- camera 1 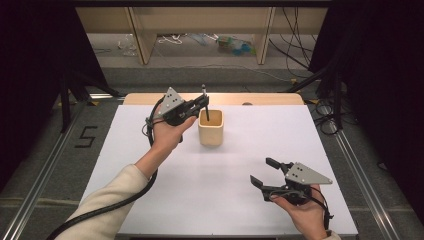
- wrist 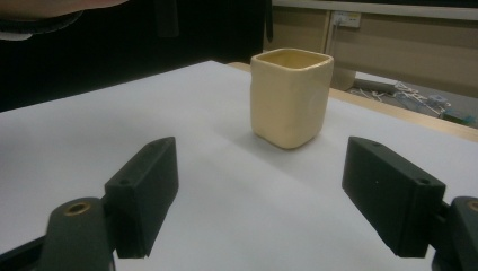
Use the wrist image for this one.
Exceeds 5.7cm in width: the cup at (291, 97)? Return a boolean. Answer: true
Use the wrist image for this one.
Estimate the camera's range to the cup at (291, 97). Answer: around 28.3cm
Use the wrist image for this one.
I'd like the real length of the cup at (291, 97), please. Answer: around 14.3cm
